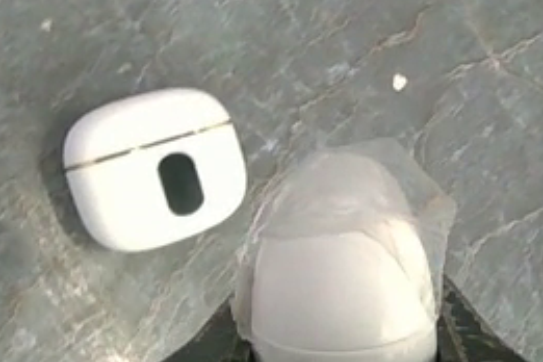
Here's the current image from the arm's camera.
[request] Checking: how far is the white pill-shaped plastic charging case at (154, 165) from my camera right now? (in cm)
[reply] ~23.6 cm
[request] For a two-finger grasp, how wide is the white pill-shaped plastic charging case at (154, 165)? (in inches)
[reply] ~2.0 in
